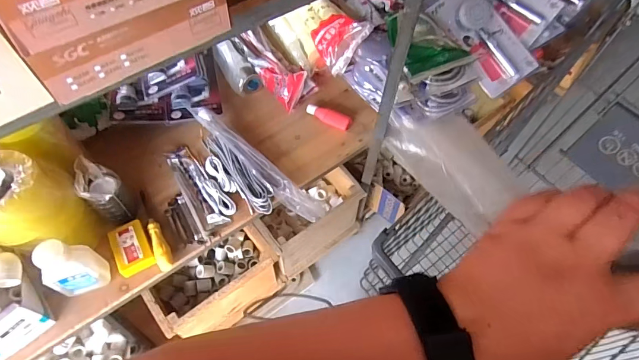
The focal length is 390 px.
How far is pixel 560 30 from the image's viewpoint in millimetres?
1149

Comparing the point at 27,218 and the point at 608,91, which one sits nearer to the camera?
the point at 27,218

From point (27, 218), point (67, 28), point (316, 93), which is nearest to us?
point (67, 28)

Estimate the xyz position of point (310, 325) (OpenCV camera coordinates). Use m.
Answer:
(-0.005, 0.082, 0.216)

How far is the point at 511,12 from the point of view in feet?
3.54

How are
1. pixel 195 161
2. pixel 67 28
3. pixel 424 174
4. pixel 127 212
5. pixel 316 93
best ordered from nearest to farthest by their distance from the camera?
1. pixel 424 174
2. pixel 67 28
3. pixel 127 212
4. pixel 195 161
5. pixel 316 93

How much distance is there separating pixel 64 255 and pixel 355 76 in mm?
754

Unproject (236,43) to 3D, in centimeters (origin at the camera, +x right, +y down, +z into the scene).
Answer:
(-21.9, -36.1, 102.1)

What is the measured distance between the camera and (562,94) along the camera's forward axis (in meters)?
0.91

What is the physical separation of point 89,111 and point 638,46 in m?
1.17

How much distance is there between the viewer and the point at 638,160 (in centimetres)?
80.2

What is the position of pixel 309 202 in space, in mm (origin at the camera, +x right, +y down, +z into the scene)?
(-22, 47, 810)

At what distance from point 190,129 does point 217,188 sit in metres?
0.24

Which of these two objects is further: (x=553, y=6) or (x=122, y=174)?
(x=553, y=6)

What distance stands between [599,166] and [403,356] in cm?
88.6

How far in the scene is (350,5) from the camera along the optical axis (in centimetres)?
110.5

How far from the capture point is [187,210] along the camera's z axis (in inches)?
32.07

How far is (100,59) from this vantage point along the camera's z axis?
1.123ft

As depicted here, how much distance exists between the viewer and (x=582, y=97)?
87.3cm

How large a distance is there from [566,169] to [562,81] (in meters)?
0.21

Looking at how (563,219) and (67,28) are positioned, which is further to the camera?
(67,28)

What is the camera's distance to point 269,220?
111.8 centimetres

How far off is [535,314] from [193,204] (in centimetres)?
72.5
